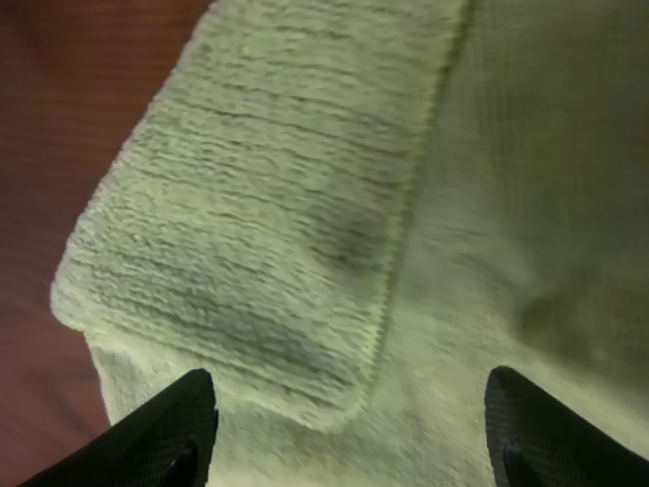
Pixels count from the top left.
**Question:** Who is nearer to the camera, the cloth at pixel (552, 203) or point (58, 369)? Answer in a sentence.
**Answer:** For the cloth at pixel (552, 203) versus point (58, 369), closer to the camera is the cloth at pixel (552, 203).

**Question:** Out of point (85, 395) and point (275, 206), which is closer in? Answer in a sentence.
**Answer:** The nearer to the camera, of point (85, 395) and point (275, 206), is point (275, 206).

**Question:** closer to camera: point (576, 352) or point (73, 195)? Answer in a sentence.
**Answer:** Weighing point (576, 352) against point (73, 195) for camera distance, the nearer is point (576, 352).

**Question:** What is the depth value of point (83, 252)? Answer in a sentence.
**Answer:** From the lens, point (83, 252) is about 15.6 centimetres away.

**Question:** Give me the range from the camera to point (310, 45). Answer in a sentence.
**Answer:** Seen from the camera, point (310, 45) lies at a depth of 10.9 centimetres.

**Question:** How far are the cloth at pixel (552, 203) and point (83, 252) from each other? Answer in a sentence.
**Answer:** The distance from the cloth at pixel (552, 203) to point (83, 252) is 14.8 centimetres.

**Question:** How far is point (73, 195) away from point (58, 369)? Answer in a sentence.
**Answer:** The distance from point (73, 195) to point (58, 369) is 9.6 centimetres.

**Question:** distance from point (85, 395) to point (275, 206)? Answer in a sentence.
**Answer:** Measured in 3D, the distance from point (85, 395) to point (275, 206) is 15.5 centimetres.

